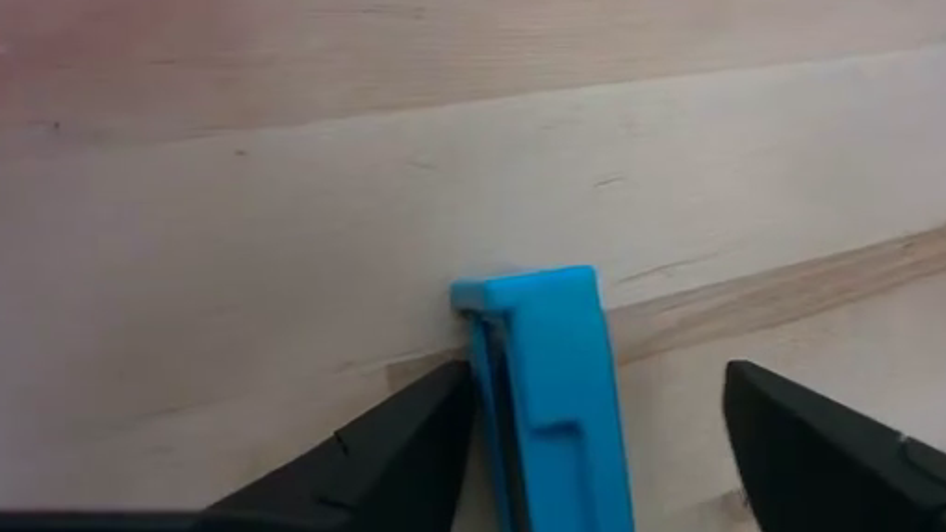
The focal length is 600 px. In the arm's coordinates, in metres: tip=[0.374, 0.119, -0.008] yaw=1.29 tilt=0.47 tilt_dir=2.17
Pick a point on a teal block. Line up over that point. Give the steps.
Teal block: at (549, 429)
Going straight down, the gripper lands at: (585, 376)
Gap right in the picture ~ -0.015 m
Gap up in the picture ~ -0.003 m
Picture right, in the arm's axes = (cos(yaw), sin(yaw)) = (cos(1.29), sin(1.29)) = (0.277, 0.961)
Picture up, in the arm's axes = (-sin(yaw), cos(yaw)) = (-0.961, 0.277)
Move = gap right * picture right + gap up * picture up = -0.015 * (0.277, 0.961) + (-0.003) * (-0.961, 0.277) = (-0.001, -0.015) m
New position = tip + move = (0.374, 0.119) + (-0.001, -0.015) = (0.373, 0.104) m
Distance to move = sqrt((-0.001)**2 + (-0.015)**2) = 0.015 m
Lined up to begin with (within 0.02 m)? 0.015 < 0.02, so yes
